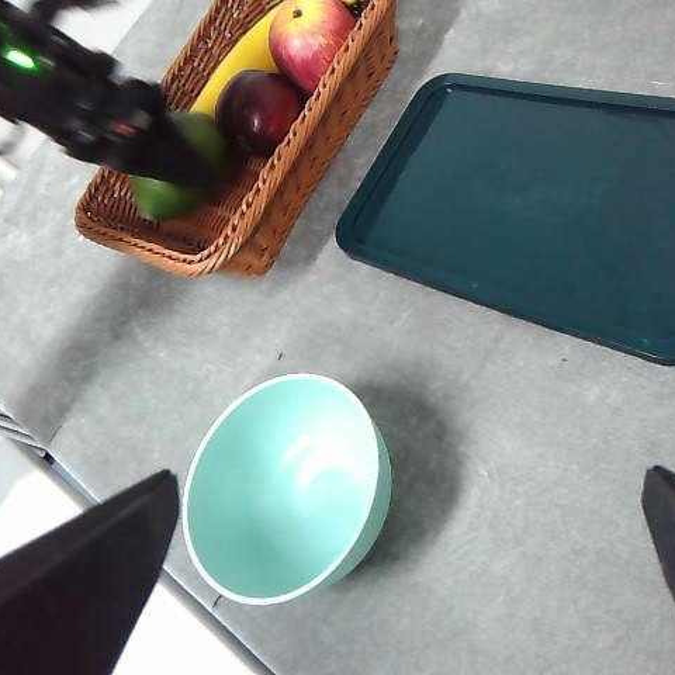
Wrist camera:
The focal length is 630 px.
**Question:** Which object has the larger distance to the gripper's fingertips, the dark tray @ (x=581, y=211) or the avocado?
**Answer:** The avocado.

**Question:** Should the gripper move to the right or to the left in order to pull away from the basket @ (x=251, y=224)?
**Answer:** Right.

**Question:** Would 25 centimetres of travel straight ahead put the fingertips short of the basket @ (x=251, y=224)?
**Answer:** Yes.

